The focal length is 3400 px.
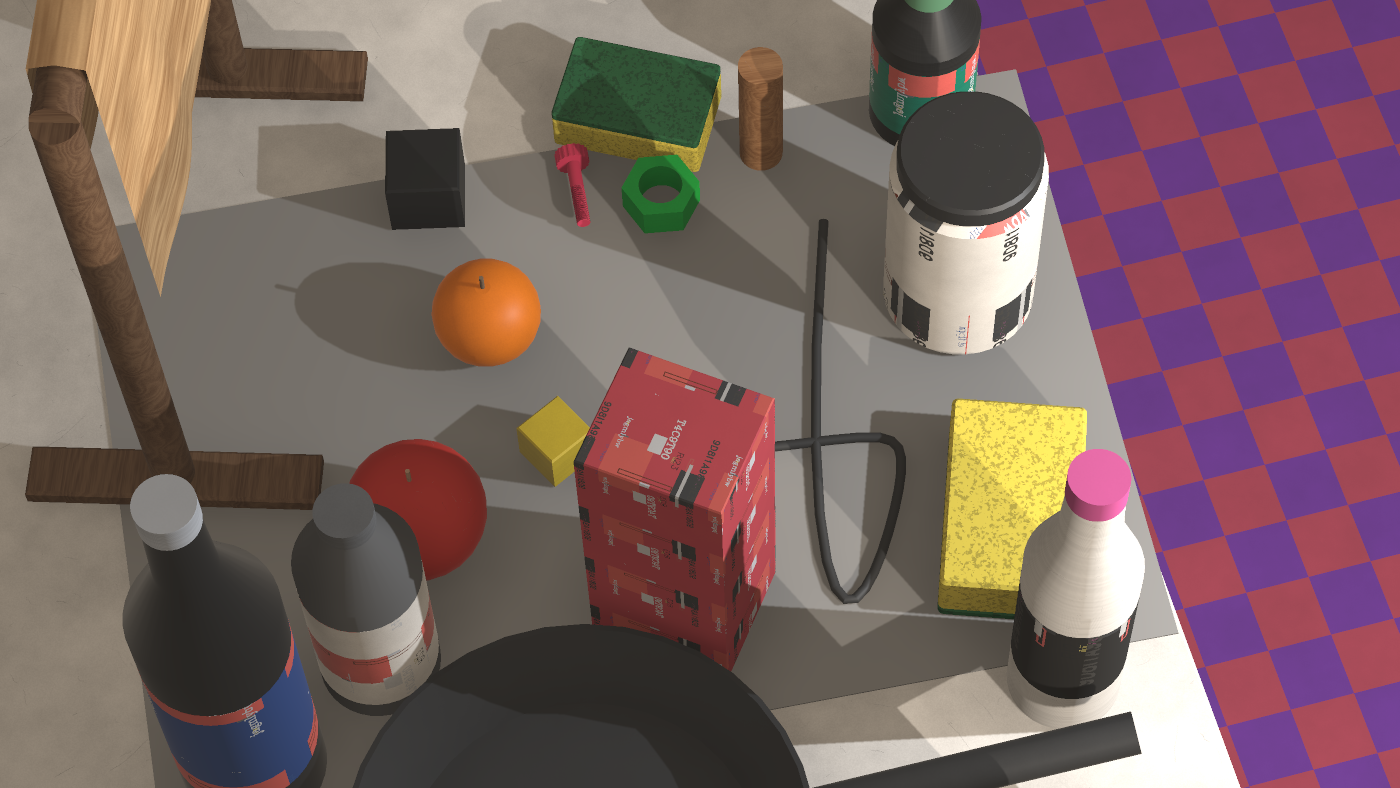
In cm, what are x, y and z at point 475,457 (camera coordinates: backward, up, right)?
(-187.0, -3.5, -12.3)

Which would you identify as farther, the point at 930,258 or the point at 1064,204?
the point at 1064,204

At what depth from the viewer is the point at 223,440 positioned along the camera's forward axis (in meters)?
1.878

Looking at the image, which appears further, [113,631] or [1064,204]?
[1064,204]

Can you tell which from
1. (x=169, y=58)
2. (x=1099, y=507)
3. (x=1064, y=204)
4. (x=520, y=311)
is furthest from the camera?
(x=1064, y=204)

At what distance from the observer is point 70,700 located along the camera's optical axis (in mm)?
1807

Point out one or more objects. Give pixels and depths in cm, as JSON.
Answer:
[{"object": "jar", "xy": [964, 222], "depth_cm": 177.2}]

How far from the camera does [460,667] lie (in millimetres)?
1763

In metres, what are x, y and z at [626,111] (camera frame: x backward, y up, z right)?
(-1.939, 0.161, -0.042)

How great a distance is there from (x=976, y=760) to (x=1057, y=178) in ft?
3.634

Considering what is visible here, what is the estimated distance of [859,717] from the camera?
1.793 metres

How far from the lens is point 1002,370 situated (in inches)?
74.39

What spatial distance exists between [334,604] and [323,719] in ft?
0.430

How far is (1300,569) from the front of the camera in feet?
8.459

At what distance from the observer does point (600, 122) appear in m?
1.935

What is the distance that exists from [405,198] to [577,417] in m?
0.170

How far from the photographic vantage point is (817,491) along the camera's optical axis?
1850 mm

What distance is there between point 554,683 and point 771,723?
0.401 ft
